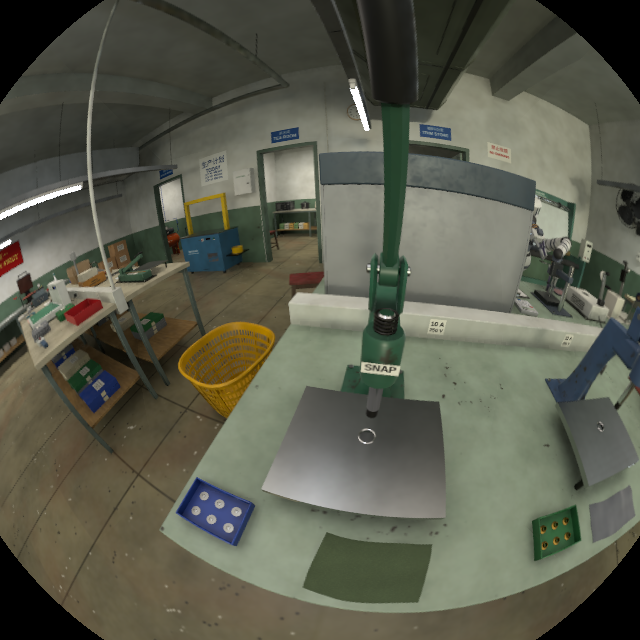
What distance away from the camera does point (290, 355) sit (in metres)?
0.60

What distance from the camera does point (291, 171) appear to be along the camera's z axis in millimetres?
5951

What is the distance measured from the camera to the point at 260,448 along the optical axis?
1.215 feet

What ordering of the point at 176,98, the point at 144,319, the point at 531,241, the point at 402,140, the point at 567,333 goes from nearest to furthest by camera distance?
the point at 402,140
the point at 567,333
the point at 531,241
the point at 144,319
the point at 176,98

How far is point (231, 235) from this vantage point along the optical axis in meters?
3.82

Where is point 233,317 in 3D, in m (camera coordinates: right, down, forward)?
(-0.958, -0.028, 2.456)

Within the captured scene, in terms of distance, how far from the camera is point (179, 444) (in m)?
1.11

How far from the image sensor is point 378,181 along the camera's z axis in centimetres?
60.7

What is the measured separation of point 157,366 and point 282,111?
406.2 cm

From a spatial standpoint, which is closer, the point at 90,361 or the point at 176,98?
the point at 90,361

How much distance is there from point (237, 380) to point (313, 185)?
6550 millimetres

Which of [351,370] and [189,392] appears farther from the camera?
[189,392]

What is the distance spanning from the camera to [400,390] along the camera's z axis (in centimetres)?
47.0

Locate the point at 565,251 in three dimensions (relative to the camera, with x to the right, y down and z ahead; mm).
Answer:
(1435, -400, 767)

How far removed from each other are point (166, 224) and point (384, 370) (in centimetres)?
828.4

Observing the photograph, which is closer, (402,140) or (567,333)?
(402,140)

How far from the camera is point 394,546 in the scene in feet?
0.67

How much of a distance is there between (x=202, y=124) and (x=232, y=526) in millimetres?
5459

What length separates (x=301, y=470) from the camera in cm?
29.0

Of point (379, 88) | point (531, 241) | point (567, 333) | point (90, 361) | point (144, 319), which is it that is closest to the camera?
point (379, 88)

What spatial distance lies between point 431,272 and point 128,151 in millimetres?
5584

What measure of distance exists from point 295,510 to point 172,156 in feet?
19.48

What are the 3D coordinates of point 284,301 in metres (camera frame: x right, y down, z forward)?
(-0.421, -0.220, 2.734)
